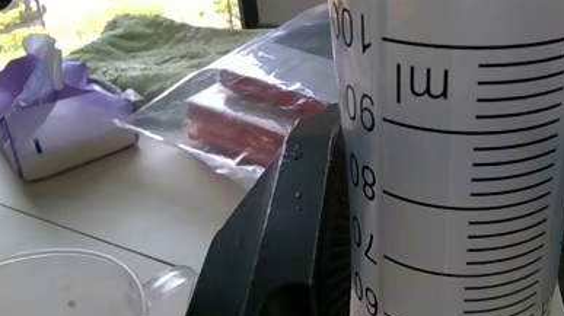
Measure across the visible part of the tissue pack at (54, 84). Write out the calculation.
Physical span ≈ 11.6 cm
Edge pixels: (35, 34), (84, 163)
Span in the image = √((84 − 35)² + (163 − 34)²) = 138 px
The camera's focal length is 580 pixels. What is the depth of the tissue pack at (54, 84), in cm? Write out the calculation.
Distance from the camera = focal length × physical span / span in the image = 580 × 11.6 / 138 = 48.8 cm
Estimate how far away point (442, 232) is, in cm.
7.2
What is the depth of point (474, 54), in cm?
6.3
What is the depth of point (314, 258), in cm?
6.0
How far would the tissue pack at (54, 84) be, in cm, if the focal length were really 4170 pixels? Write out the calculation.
Distance from the camera = focal length × physical span / span in the image = 4170 × 11.6 / 138 = 350.5 cm
